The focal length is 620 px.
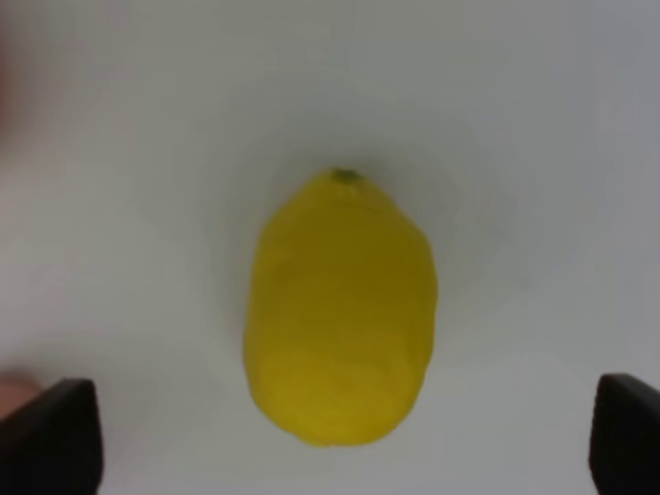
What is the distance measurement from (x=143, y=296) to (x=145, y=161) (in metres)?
0.05

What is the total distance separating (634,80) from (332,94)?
113 millimetres

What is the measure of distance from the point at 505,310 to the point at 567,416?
5.4cm

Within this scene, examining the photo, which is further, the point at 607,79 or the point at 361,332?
the point at 607,79

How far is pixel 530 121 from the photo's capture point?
0.754ft

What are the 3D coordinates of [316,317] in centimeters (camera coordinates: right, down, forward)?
(-0.4, 1.8, 17.0)

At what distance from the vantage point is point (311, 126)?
0.22 meters

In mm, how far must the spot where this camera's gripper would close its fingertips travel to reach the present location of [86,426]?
49

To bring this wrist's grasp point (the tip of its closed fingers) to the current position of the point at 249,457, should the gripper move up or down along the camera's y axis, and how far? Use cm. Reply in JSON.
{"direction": "down", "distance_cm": 4.8}

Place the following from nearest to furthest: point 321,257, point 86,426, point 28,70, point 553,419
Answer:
point 86,426 < point 321,257 < point 28,70 < point 553,419

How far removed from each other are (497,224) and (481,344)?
1.88 inches

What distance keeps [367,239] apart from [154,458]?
126 mm

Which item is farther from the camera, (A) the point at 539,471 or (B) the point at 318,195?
(A) the point at 539,471

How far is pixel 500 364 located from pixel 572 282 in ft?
0.14

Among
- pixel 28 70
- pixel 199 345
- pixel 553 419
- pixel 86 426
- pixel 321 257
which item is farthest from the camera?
pixel 553 419

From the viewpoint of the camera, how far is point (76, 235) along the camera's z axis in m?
0.21

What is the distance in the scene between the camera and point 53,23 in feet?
0.66

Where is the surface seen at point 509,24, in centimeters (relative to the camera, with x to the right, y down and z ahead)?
(6.4, -8.1, 22.2)

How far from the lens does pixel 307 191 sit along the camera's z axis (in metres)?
0.19

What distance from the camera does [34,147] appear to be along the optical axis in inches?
8.14

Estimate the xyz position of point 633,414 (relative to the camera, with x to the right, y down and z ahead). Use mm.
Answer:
(50, 27, 104)

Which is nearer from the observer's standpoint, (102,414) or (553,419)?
(102,414)

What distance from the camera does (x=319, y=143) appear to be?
0.721 feet

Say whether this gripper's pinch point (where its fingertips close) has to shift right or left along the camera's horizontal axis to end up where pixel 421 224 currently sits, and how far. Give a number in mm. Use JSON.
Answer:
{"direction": "right", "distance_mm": 29}

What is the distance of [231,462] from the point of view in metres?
0.24

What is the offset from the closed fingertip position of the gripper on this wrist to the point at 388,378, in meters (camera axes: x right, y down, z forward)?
(0.012, 0.005, 0.056)

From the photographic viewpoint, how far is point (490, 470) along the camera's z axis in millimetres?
255
